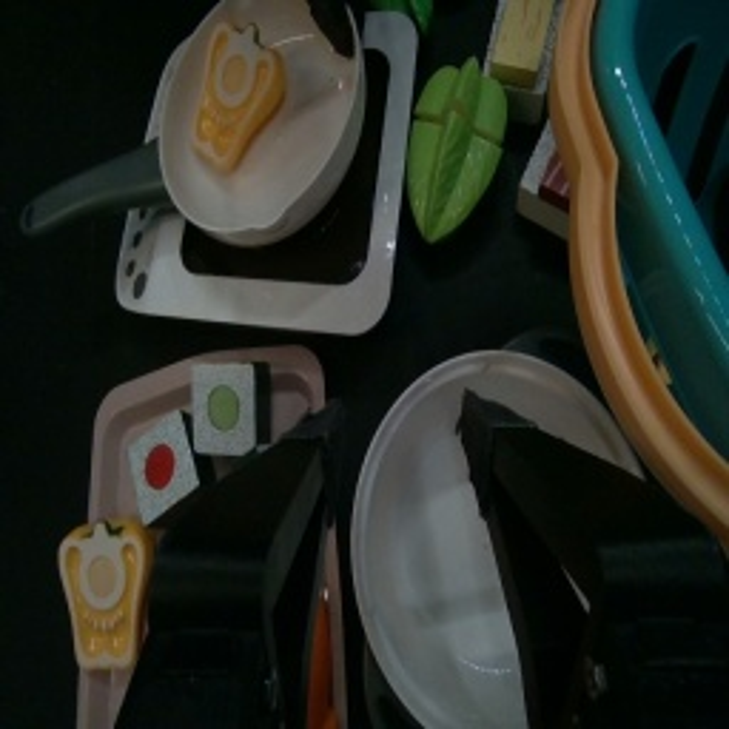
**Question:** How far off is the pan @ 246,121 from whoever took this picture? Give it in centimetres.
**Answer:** Around 29 cm.

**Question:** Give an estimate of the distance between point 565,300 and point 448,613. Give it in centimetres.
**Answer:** It's about 15 cm.

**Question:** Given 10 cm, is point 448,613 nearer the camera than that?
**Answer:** No

